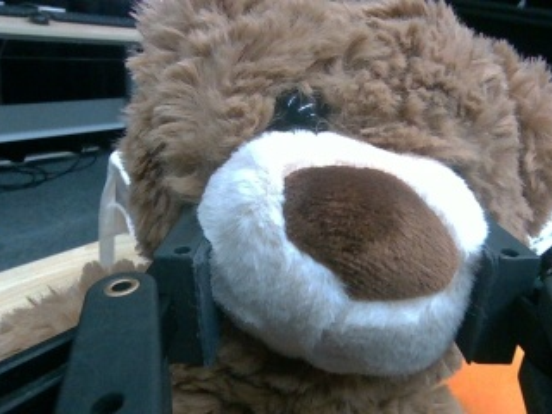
the point at column 109, row 109 depth: 73.6 inches
depth of the point at column 511, row 244: 3.1 inches
the point at column 276, row 73 depth estimate: 3.6 inches
lens-to-point at column 357, row 271 distance: 2.8 inches
